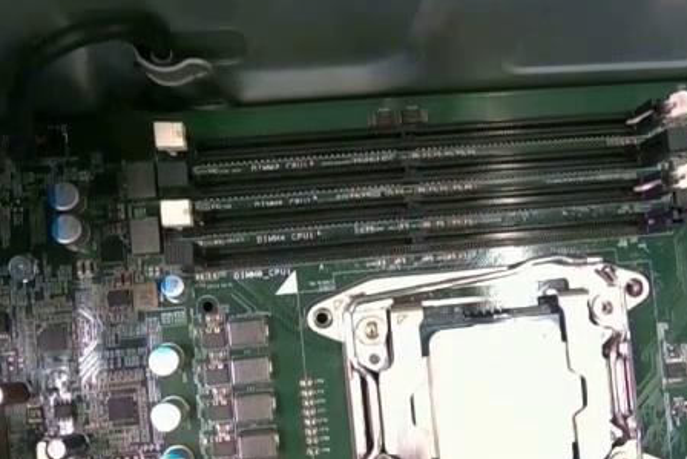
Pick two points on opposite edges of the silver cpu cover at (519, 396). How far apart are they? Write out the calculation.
Physical size ≈ 8.2 cm
Edges: (351, 413), (633, 385)
Apparent size = √((633 - 351)² + (413 - 385)²) = 283 px
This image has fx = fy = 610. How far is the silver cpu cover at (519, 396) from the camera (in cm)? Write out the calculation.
Distance = focal length · physical size / apparent size = 610 · 8.2 / 283 = 17.7 cm
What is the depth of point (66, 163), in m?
0.170
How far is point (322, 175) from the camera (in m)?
0.172
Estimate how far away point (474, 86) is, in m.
0.180
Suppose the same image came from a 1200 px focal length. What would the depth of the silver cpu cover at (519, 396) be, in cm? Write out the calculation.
Distance = focal length · physical size / apparent size = 1200 · 8.2 / 283 = 34.8 cm
